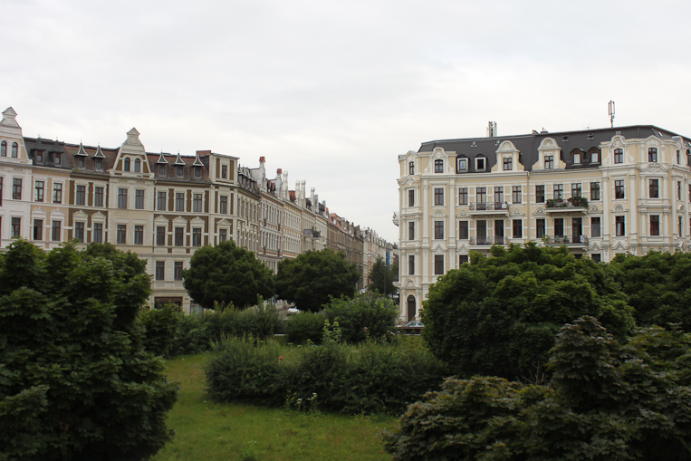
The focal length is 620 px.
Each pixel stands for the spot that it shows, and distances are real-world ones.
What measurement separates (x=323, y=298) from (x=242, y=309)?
7.35 meters

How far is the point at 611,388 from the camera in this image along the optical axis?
314 inches

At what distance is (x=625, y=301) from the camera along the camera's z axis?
2025 cm

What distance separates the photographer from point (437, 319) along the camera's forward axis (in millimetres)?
20151

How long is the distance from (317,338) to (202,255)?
1433 cm

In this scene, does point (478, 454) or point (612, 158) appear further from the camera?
point (612, 158)

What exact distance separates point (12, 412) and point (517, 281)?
1472 cm

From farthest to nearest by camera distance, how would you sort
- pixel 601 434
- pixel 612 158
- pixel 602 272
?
pixel 612 158
pixel 602 272
pixel 601 434

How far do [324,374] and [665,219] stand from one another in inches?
1614

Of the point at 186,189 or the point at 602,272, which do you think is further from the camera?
the point at 186,189

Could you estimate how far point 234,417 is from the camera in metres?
20.2

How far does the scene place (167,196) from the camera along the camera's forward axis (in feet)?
186

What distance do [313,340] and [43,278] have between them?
26.9 meters

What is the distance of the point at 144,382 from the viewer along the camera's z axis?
8824 mm

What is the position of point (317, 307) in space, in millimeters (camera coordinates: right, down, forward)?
(-2277, 6231, 50278)

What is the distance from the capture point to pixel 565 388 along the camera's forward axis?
26.5 feet

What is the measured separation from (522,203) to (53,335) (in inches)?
1962

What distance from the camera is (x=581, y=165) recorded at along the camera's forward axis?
5395 centimetres

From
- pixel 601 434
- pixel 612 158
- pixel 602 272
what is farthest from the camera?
pixel 612 158

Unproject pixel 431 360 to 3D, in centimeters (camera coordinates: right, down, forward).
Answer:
(289, 439, 2099)

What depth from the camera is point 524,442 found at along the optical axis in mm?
7863

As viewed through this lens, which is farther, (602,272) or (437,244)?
(437,244)

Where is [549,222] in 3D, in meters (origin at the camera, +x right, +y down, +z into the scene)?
(17.56, -0.69, 53.99)
